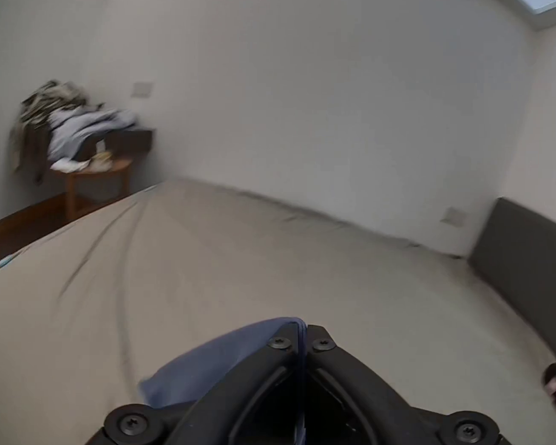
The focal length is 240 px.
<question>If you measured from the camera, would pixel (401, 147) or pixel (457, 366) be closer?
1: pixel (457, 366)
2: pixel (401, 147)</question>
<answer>1</answer>
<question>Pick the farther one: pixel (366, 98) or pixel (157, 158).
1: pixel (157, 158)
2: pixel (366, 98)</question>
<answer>1</answer>
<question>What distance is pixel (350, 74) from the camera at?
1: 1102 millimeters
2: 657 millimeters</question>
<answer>1</answer>
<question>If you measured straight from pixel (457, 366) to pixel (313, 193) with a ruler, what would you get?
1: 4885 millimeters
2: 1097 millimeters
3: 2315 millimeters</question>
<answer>2</answer>
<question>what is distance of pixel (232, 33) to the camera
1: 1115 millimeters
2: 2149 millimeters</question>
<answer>1</answer>
